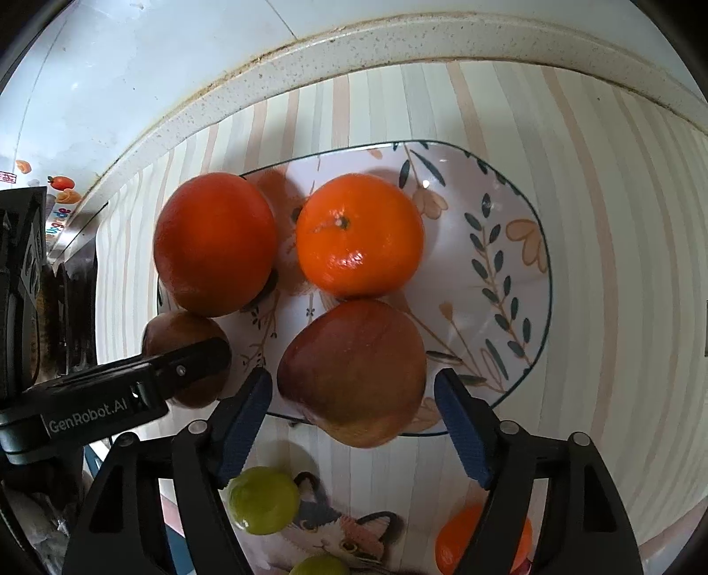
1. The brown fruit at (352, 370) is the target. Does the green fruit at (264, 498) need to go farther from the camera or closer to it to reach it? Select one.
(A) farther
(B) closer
(B)
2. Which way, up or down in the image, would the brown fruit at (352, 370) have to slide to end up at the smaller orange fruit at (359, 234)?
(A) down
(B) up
(B)
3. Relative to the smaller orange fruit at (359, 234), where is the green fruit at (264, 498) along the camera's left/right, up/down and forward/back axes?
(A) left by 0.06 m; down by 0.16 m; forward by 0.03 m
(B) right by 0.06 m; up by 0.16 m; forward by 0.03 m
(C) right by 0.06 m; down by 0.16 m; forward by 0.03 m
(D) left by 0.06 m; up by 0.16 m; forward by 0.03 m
(A)
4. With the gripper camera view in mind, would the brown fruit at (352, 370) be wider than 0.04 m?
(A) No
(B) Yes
(B)
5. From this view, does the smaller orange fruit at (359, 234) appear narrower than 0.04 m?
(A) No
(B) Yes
(A)
